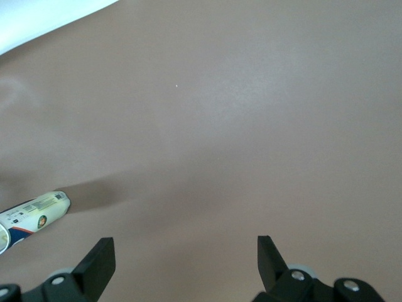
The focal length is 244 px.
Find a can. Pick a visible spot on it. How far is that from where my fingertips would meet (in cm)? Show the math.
Where the fingertips would meet: pixel (186, 240), depth ≈ 16.4 cm
Can: pixel (31, 214), depth ≈ 51.2 cm
Forward = object depth - fingertip depth = 51.2 - 16.4 = 34.8 cm
Right of the fingertips ≈ -35.4 cm
Down from the fingertips ≈ 7.2 cm
Straight-line distance = sqrt(forward^2 + right^2 + down^2) = sqrt(34.8^2 + (-35.4)^2 + 7.2^2) = 50.2 cm
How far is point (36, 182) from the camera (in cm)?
65.1
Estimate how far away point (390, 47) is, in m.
0.572
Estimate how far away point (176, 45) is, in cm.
59.3
